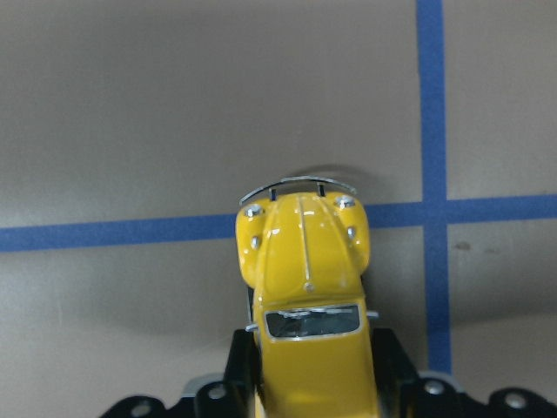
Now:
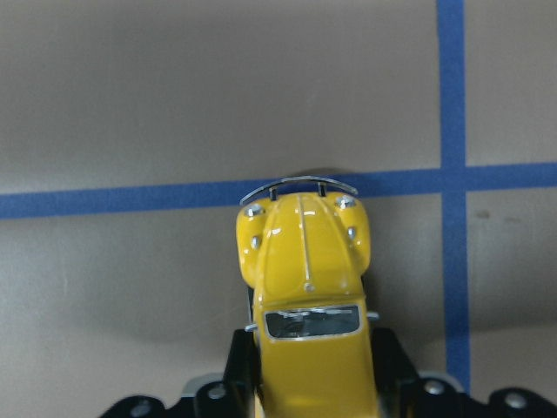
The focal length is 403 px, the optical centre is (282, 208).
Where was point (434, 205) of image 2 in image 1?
[417, 238]
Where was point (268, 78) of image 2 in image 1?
[255, 116]
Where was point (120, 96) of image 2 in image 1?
[112, 133]
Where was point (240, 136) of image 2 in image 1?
[229, 171]
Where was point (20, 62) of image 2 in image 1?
[14, 100]
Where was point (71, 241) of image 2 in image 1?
[65, 274]
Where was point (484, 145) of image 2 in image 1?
[464, 180]
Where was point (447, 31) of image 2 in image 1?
[428, 70]
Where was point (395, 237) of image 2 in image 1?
[379, 268]
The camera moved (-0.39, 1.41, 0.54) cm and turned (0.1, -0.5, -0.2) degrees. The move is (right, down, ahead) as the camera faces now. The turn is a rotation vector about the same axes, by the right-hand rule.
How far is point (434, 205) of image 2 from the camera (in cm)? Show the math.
In image 1: (417, 238)
Lens distortion: small
Without the rotation = (417, 238) rotated by (-0.1, 0.5, 0.2) degrees = (421, 239)
Disparity in y = 239 − 205 = 34 px
Pixels from centre = 239 − 208 = 31 px
Depth = (focal length × move down − pixels from centre × move ahead) ÷ disparity = (403 × 1.41 − 31 × 0.54) ÷ 34 = (568.23 − 16.74) ÷ 34 = 551.49 ÷ 34 = 16.2 cm
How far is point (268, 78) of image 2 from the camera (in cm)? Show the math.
In image 1: (255, 116)
Lens distortion: small
Without the rotation = (255, 116) rotated by (-0.1, 0.5, 0.2) degrees = (259, 117)
Disparity in y = 117 − 78 = 39 px
Pixels from centre = 117 − 208 = -91 px
Depth = (focal length × move down − pixels from centre × move ahead) ÷ disparity = (403 × 1.41 − (-91) × 0.54) ÷ 39 = (568.23 − (-49.14)) ÷ 39 = 617.37 ÷ 39 = 15.8 cm
